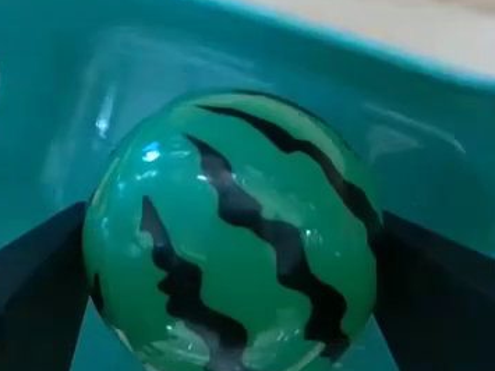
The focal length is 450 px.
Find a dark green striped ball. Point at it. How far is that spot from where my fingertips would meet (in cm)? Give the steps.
Where the fingertips would meet: pixel (232, 228), depth ≈ 11.0 cm
Dark green striped ball: pixel (229, 236), depth ≈ 7.6 cm
Forward = object depth - fingertip depth = 7.6 - 11.0 = -3.4 cm
Right of the fingertips ≈ -0.4 cm
Down from the fingertips ≈ -0.4 cm
Distance = √(forward² + right² + down²) = √((-3.4)² + (-0.4)² + (-0.4)²) = 3.4 cm
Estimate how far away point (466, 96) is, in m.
0.12
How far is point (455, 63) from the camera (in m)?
0.13
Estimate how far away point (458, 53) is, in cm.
12.6
